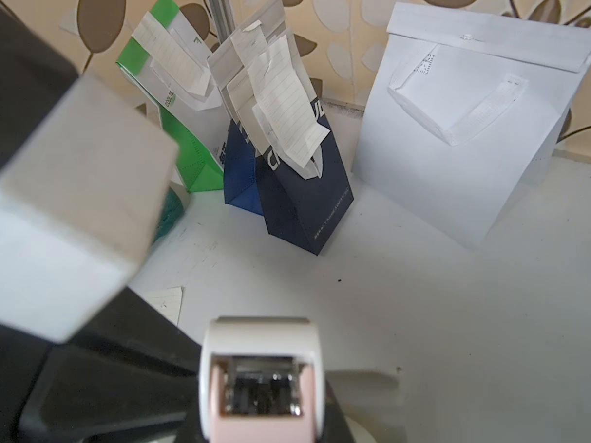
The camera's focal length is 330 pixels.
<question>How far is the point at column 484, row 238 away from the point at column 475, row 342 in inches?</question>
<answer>6</answer>
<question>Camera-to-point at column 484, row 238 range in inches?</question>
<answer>20</answer>
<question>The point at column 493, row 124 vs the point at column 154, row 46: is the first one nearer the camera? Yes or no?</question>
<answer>yes</answer>
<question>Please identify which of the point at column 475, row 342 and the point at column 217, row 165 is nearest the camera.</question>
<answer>point at column 475, row 342</answer>
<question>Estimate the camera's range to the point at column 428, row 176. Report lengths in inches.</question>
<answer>20</answer>
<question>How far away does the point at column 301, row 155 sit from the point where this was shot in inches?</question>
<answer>17</answer>
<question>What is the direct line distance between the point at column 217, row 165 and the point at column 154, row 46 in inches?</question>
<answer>8</answer>
